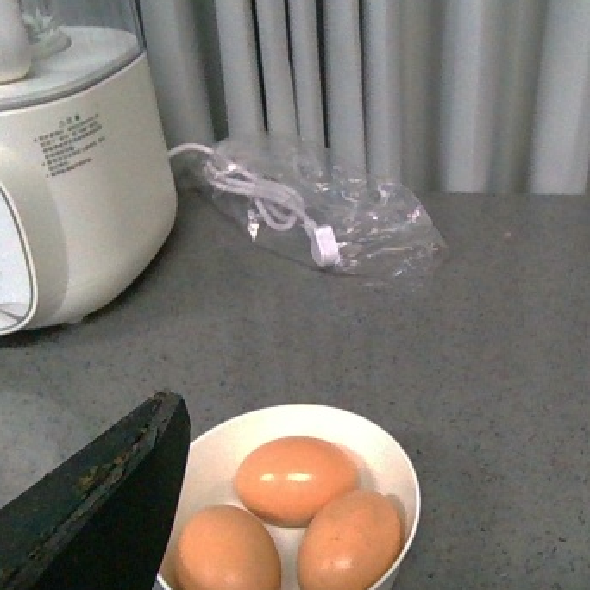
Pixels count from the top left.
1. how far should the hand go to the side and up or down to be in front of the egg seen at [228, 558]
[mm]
The offset is 79 millimeters to the left and 178 millimeters down.
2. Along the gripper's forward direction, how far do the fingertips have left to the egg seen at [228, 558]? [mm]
About 107 millimeters along the axis.
